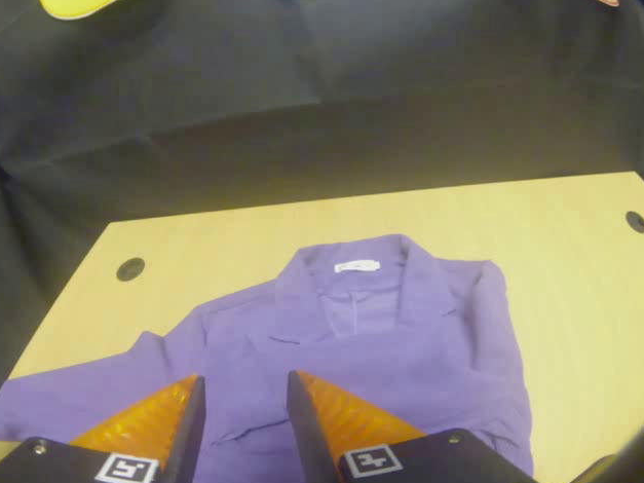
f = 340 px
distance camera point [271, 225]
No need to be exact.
20 in
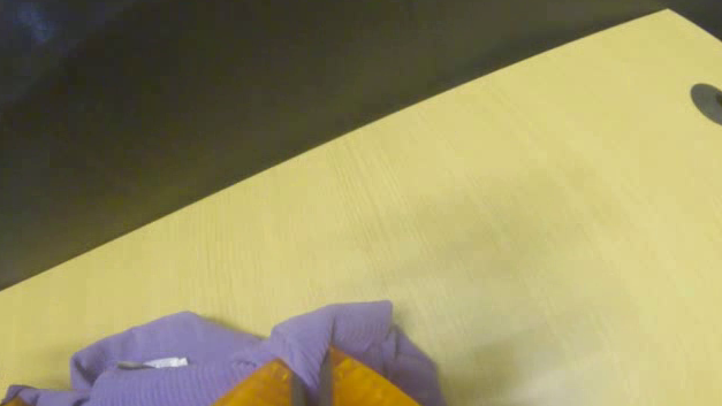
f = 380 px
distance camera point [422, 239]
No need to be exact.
10 in
